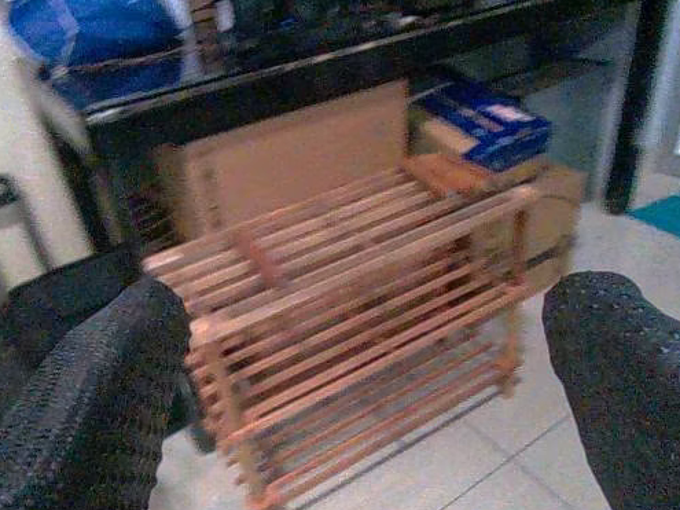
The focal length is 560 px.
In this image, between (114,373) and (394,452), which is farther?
(394,452)

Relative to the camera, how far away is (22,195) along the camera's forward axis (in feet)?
3.984

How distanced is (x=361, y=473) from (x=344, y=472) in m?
0.034

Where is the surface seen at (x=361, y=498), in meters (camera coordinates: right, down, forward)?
(0.038, 0.435, 0.985)

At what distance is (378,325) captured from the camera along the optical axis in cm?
97.1

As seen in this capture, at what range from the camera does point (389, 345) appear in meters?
0.900

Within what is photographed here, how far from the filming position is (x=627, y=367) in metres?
0.076

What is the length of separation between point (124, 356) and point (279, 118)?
2.698 feet

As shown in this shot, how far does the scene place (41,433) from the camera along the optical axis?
0.060m

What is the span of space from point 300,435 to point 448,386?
29.9 centimetres

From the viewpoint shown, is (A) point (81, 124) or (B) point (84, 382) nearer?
(B) point (84, 382)

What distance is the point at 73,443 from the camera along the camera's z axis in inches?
2.40

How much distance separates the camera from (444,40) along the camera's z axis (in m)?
0.955

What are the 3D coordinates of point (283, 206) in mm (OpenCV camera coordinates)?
(-95, -79, 928)

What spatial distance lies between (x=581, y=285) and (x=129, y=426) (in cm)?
7.3

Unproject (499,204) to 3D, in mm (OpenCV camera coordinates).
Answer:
(242, -77, 859)

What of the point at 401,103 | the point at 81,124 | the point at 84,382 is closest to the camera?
the point at 84,382

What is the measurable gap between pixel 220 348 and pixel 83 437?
651mm

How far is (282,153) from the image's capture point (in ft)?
2.904

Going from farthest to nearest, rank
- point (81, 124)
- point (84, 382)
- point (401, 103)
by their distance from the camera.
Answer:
point (401, 103) > point (81, 124) > point (84, 382)

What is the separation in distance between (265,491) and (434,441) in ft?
1.133

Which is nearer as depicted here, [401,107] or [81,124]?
[81,124]

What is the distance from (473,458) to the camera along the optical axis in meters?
1.027
